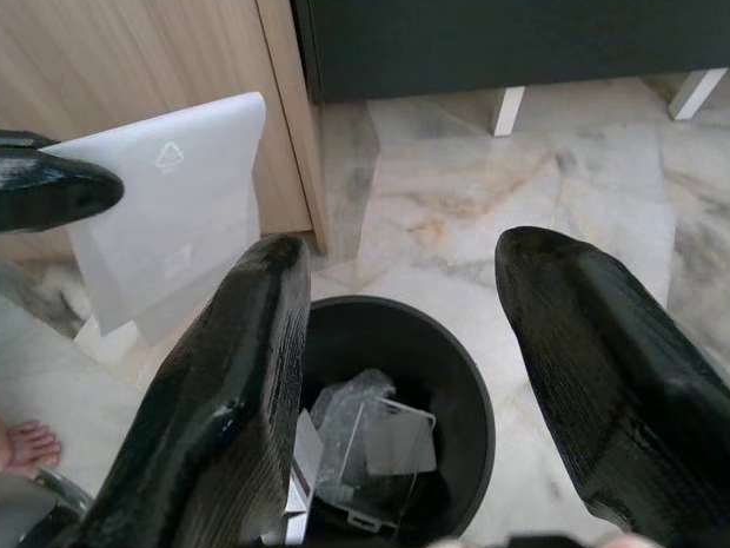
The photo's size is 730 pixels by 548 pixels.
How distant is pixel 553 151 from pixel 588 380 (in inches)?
40.04

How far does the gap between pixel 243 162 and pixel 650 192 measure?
916 millimetres

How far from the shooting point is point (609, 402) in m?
0.06

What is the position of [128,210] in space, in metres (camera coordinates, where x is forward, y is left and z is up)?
(0.225, 0.113, 0.030)

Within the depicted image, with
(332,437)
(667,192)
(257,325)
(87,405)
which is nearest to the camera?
(257,325)

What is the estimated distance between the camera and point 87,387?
818 mm

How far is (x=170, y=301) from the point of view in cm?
29.9

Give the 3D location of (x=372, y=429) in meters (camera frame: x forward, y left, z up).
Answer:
(0.692, -0.009, -0.223)

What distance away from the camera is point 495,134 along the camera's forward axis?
100.6cm

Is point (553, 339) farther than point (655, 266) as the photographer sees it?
No

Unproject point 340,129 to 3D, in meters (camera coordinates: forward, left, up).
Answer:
(1.032, 0.055, 0.316)

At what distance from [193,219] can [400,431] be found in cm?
52.2

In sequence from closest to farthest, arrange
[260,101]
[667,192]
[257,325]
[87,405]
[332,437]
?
[257,325]
[260,101]
[332,437]
[87,405]
[667,192]

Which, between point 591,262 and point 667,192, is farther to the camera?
point 667,192

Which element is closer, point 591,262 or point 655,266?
point 591,262

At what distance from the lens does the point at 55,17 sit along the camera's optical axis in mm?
448

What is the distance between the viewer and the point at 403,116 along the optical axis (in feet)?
3.42

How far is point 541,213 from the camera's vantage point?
91.8cm

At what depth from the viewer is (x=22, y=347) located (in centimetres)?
85.4

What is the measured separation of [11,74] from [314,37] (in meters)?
0.36

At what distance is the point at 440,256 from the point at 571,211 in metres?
0.27

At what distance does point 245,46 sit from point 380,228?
478mm

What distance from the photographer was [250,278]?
70 millimetres
